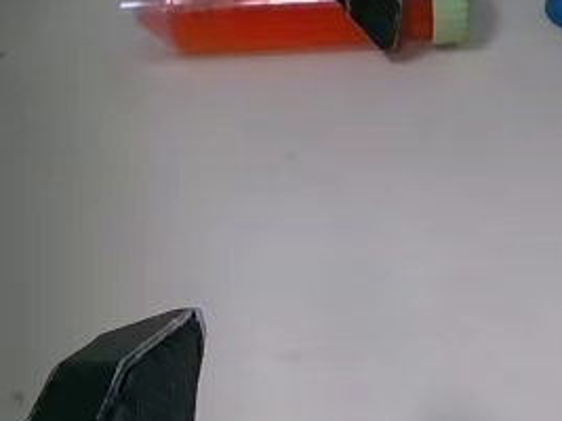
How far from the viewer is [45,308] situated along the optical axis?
22.2 cm

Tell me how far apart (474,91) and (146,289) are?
0.124 m

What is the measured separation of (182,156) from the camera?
0.259 meters

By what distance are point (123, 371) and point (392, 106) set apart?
203 millimetres

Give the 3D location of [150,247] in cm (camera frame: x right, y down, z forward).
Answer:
(-3.5, 1.0, 23.3)

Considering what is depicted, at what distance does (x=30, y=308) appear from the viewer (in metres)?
0.222

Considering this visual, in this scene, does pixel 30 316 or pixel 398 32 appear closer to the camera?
pixel 30 316

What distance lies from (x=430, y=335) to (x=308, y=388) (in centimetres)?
3.2

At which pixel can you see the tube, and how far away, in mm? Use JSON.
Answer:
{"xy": [266, 7], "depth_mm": 278}

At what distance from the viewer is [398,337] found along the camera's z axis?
0.653ft

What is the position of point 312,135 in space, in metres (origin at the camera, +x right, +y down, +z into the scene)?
(0.010, -0.023, 0.260)

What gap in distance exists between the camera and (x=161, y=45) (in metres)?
0.306

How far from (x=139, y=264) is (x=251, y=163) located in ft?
0.155

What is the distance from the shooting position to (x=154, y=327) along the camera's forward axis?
9.1 cm

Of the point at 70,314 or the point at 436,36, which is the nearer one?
the point at 70,314

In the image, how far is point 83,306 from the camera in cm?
22.1

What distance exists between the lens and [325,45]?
0.293 m

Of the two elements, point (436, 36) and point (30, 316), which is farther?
point (436, 36)
